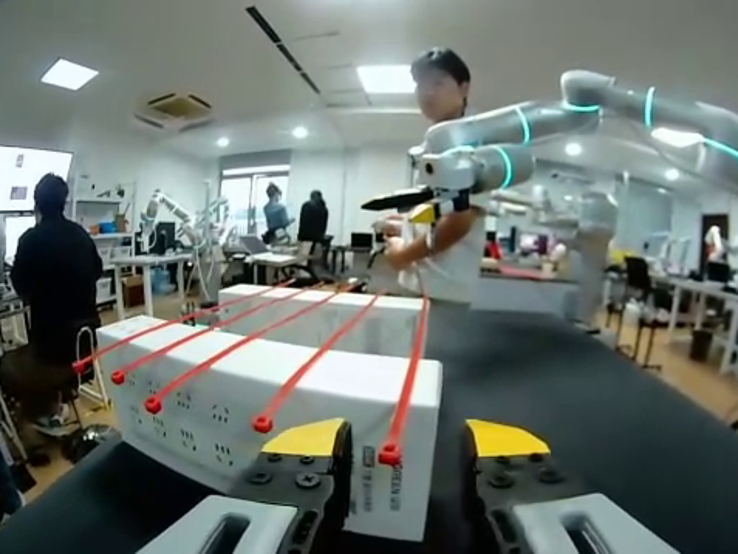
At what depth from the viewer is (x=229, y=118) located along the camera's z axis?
3859 mm

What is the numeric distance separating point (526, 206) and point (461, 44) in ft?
5.022

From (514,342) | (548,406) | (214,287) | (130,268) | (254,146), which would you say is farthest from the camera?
(254,146)

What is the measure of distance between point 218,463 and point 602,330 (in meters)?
2.737

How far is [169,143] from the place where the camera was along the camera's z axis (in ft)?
14.128

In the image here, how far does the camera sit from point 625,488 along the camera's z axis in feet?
0.541

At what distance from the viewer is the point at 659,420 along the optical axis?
245 mm

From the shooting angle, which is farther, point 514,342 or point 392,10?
point 392,10

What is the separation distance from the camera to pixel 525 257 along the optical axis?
187.02 inches

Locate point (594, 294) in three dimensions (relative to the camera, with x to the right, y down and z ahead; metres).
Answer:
(1.841, 0.143, 2.231)

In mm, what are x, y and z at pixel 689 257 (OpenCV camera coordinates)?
(5260, -359, 3482)

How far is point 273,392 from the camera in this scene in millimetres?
166

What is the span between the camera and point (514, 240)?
4.685 meters

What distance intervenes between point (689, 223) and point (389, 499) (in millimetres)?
6540

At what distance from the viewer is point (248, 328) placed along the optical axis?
0.413 metres

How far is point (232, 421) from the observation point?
0.575 ft

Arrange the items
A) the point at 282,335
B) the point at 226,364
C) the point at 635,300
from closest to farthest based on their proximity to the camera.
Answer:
1. the point at 226,364
2. the point at 282,335
3. the point at 635,300

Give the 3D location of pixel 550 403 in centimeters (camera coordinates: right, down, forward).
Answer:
(22.0, 15.8, 33.9)

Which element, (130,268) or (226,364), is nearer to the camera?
(226,364)

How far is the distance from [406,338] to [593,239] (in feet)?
7.976

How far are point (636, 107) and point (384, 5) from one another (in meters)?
2.043

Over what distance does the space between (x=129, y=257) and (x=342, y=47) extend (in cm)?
278.1

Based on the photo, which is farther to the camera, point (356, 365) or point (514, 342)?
point (514, 342)
